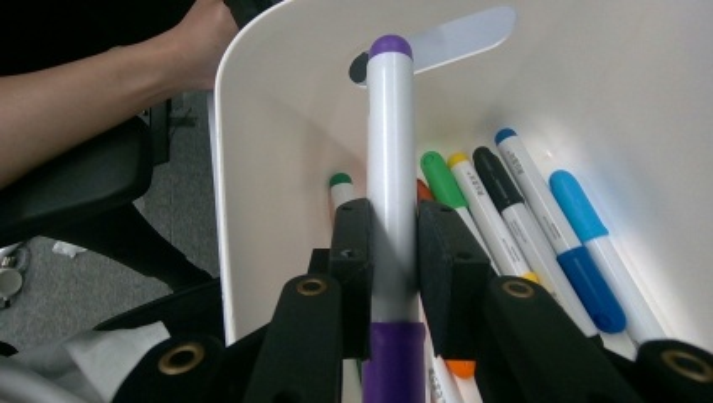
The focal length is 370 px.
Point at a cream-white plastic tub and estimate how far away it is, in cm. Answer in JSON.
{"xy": [592, 79], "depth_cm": 19.1}
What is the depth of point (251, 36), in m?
0.142
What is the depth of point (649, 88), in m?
0.166
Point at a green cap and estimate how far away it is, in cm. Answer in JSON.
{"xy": [439, 175], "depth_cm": 23.8}
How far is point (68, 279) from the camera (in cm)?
109.4
